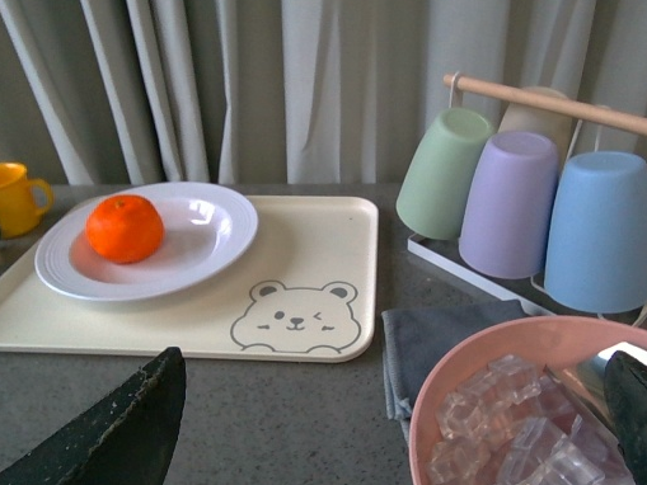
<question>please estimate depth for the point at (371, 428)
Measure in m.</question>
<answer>0.358 meters</answer>
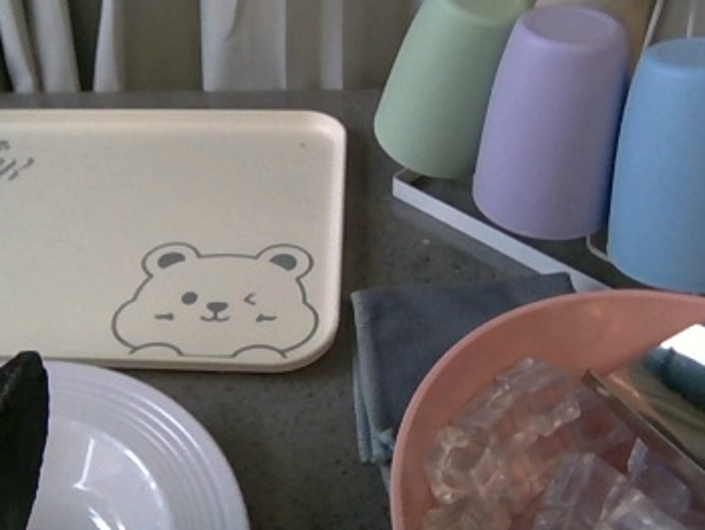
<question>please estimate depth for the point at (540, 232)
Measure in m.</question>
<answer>0.422 meters</answer>
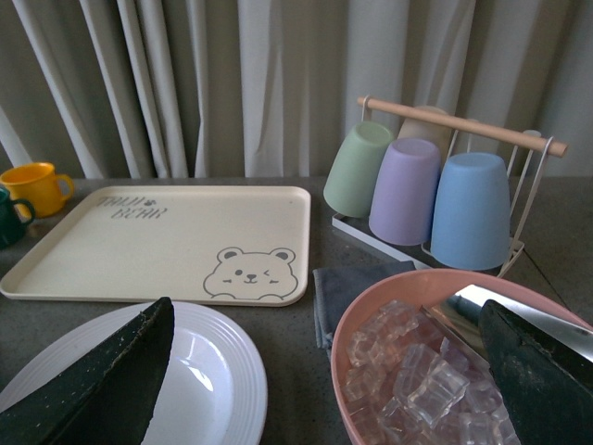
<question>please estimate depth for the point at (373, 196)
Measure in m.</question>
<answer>0.432 meters</answer>
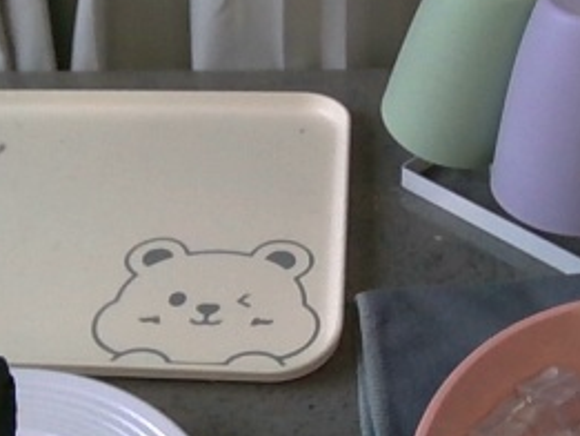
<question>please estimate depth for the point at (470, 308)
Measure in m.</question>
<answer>0.434 meters</answer>
